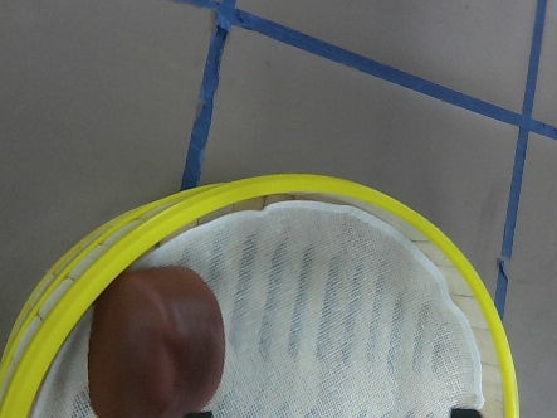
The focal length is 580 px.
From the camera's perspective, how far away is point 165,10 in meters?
0.33

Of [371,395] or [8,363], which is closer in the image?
[8,363]

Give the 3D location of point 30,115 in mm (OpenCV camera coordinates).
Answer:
(-127, -48, 303)

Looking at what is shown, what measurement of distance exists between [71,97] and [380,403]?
0.730 feet

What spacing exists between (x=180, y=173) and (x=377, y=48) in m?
0.16

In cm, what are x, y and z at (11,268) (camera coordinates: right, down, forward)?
(-13.5, 3.0, 29.6)

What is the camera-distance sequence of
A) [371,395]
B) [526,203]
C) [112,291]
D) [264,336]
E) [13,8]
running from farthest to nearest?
[526,203]
[13,8]
[371,395]
[264,336]
[112,291]

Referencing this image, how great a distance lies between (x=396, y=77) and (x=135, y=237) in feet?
0.82

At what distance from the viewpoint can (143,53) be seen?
0.33 metres

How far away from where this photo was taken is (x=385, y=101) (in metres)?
0.39

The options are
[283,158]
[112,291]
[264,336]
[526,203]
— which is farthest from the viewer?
[526,203]

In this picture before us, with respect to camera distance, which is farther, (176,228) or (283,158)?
(283,158)

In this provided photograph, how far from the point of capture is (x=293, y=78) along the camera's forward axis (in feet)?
1.20

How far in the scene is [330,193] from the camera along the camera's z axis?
0.24 metres

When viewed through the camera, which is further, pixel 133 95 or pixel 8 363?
pixel 133 95

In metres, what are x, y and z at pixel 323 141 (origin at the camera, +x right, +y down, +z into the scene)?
(0.029, -0.043, 0.372)

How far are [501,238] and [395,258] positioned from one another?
7.50 inches

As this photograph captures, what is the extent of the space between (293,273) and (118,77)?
0.495ft

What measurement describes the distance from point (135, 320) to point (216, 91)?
6.80 inches

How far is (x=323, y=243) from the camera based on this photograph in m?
0.26

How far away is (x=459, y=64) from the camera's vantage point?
16.49 inches

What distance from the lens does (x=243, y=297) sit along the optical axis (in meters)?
0.25

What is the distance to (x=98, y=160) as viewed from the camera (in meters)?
0.32
